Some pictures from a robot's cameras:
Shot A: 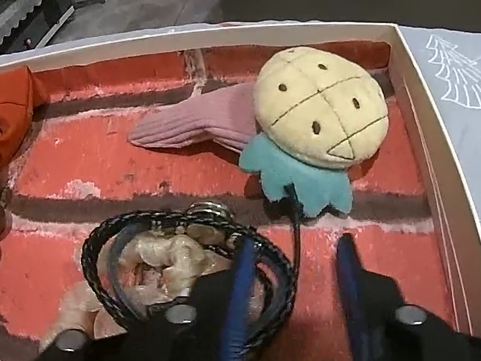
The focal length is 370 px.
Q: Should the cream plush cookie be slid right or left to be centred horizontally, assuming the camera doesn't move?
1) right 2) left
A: 2) left
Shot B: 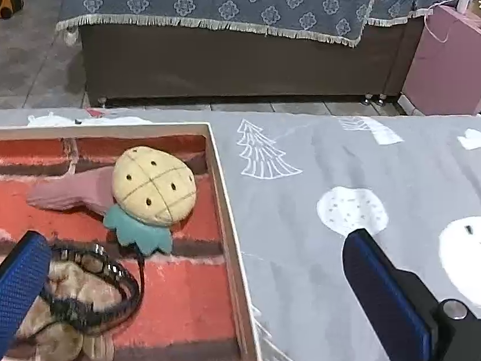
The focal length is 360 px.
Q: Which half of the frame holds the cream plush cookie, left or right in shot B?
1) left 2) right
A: 1) left
